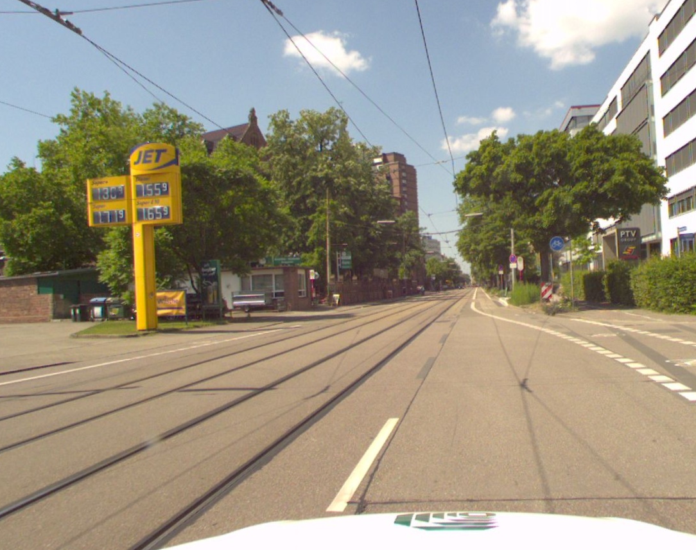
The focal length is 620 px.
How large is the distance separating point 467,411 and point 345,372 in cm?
471

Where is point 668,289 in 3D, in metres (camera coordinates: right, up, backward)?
(11.39, -0.51, -20.66)

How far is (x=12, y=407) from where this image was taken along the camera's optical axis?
10.4m

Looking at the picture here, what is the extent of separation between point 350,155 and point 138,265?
46.6m

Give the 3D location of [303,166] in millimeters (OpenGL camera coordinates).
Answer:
(-4354, 11640, -69329)

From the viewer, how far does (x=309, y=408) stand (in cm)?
821

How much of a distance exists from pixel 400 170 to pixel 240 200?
19.1 meters

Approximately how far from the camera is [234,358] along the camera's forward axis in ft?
51.8

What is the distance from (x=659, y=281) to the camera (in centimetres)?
2150

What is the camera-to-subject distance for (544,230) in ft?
87.6

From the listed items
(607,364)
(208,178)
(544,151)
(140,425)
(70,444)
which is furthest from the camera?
(208,178)

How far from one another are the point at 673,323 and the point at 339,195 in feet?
177

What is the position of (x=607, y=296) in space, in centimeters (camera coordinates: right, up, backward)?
(1398, -112, -3160)

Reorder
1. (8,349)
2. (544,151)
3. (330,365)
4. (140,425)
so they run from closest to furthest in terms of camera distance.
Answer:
(140,425) → (330,365) → (8,349) → (544,151)

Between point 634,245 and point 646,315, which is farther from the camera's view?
point 634,245

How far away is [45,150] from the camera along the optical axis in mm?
53372

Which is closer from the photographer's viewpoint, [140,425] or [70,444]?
[70,444]

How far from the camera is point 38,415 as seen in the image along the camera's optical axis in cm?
925

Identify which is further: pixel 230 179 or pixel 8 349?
pixel 230 179

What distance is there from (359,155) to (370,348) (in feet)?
192

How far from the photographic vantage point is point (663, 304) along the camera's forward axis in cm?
2119

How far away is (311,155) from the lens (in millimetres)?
67594

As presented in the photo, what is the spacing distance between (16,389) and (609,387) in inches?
425
